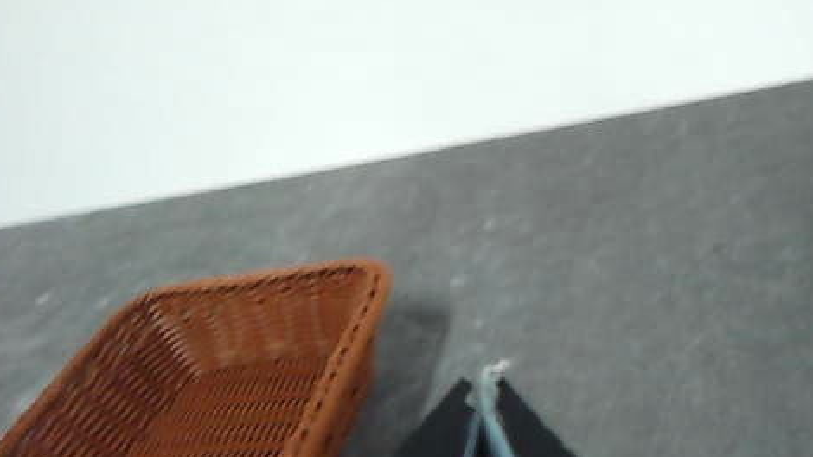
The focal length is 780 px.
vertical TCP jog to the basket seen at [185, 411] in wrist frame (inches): down 8
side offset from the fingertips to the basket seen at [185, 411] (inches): left 8
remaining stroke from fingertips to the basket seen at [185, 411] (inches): 12
